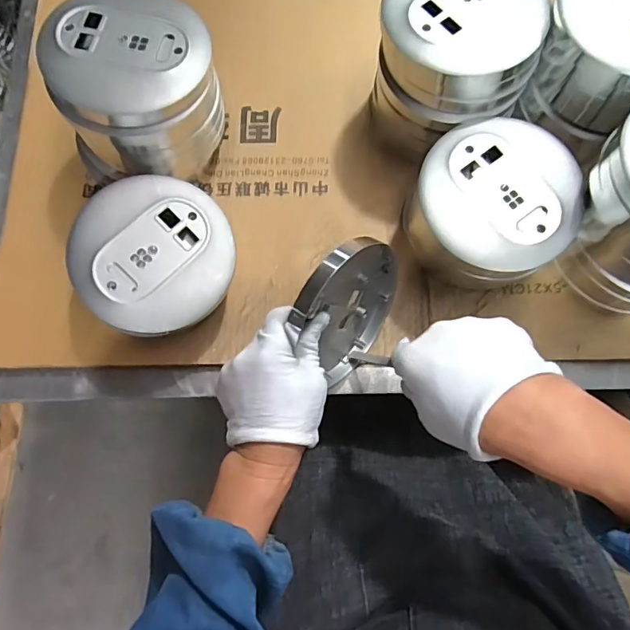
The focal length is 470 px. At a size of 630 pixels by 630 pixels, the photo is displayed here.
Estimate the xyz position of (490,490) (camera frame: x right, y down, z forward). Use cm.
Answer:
(17.8, 17.6, 48.6)

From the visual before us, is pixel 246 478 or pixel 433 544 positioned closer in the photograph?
pixel 246 478

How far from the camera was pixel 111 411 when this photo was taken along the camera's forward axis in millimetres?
1164

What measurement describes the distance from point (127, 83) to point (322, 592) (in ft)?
1.456

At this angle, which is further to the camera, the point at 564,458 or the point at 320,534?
the point at 320,534

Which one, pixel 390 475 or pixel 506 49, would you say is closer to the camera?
pixel 506 49

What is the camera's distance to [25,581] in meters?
1.035

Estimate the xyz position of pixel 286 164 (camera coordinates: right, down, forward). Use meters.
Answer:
(-0.029, -0.156, 0.486)

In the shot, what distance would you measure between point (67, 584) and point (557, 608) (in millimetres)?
1058

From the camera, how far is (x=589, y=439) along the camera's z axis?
24.9 centimetres

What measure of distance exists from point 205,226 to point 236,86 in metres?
0.201

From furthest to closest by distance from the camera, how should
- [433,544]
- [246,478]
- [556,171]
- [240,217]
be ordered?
[240,217], [433,544], [556,171], [246,478]

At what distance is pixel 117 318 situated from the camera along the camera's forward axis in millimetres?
382

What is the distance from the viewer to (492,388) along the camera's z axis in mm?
265

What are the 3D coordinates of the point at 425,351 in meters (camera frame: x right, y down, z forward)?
(0.069, 0.022, 0.296)

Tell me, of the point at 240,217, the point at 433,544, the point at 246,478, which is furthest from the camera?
the point at 240,217

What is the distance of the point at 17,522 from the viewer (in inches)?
41.53

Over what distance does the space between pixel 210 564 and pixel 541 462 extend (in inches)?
7.97

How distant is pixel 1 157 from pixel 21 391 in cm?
24.5

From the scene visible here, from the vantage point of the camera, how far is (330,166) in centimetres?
48.5

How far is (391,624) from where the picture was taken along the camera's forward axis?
1.262 feet

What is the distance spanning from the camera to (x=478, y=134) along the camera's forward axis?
38.4 cm

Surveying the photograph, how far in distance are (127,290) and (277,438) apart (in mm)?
172
